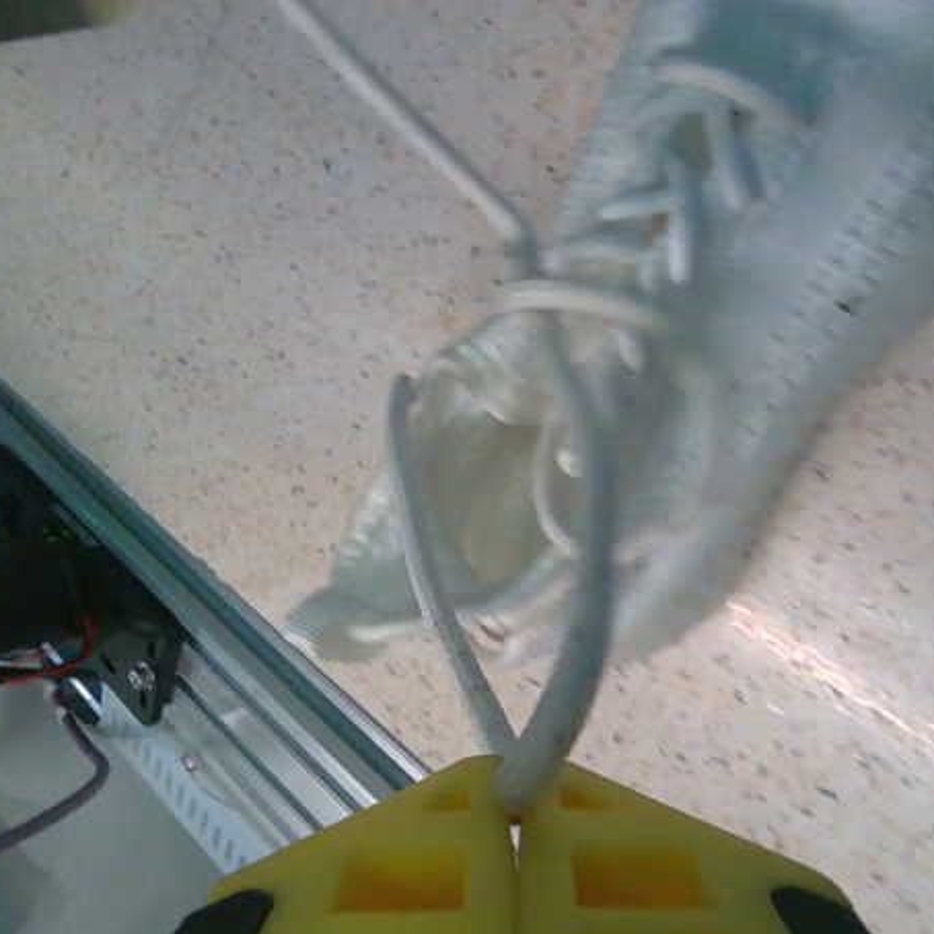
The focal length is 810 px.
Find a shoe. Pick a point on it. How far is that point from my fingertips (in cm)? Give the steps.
Where the fingertips would meet: pixel (519, 801), depth ≈ 9.3 cm
Shoe: pixel (799, 169), depth ≈ 16.0 cm
Forward = object depth - fingertip depth = 16.0 - 9.3 = 6.7 cm
Right of the fingertips ≈ 5.7 cm
Down from the fingertips ≈ -10.1 cm
Distance = √(forward² + right² + down²) = √(6.7² + 5.7² + (-10.1)²) = 13.4 cm
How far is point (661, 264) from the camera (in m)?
0.161
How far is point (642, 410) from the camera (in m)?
0.165
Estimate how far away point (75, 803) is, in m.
0.367
